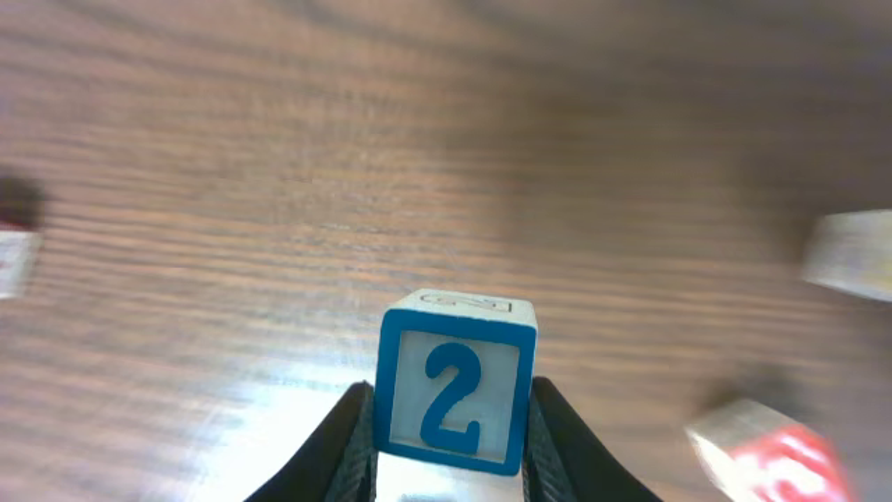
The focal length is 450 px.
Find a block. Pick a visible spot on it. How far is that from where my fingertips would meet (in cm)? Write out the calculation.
Where the fingertips would meet: pixel (440, 415), depth ≈ 9.5 cm
Block: pixel (456, 347), depth ≈ 8.2 cm
Ahead = object depth − fingertip depth = 8.2 − 9.5 = -1.3 cm
Right of the fingertips ≈ 0.3 cm
Down from the fingertips ≈ -1.7 cm
Distance = √(ahead² + right² + down²) = √((-1.3)² + 0.3² + (-1.7)²) = 2.2 cm
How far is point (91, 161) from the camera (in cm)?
19.8
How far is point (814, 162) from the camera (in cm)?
19.0
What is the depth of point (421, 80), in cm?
19.5
